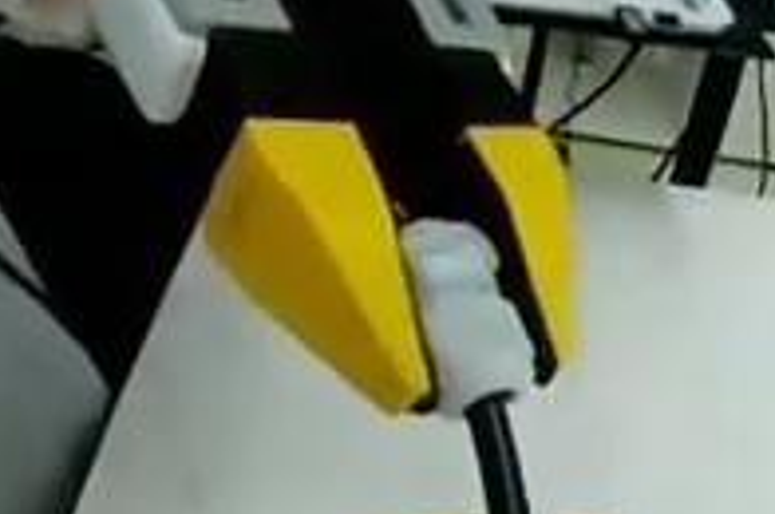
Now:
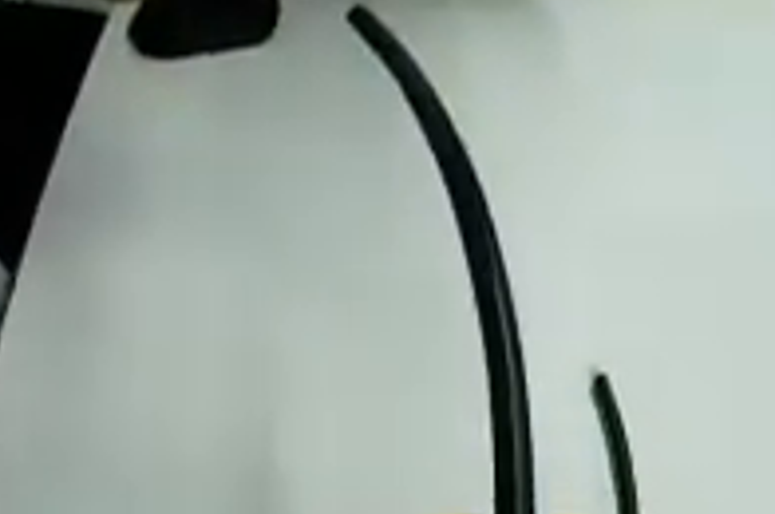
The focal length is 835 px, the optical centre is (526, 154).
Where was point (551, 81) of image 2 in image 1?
[674, 285]
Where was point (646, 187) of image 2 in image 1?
[756, 421]
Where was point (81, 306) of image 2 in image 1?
[184, 443]
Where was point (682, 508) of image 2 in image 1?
out of view
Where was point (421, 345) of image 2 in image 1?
out of view
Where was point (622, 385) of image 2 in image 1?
out of view
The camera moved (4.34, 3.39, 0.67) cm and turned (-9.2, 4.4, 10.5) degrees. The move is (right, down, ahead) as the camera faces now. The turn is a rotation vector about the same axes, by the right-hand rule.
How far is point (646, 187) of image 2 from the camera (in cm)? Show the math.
Match in image 1: (756, 421)
Lens distortion: too large to triangulate
Estimated depth ≈ 43.3 cm
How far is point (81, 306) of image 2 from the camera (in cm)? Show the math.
Match in image 1: (184, 443)
Lens distortion: too large to triangulate
Estimated depth ≈ 33.3 cm
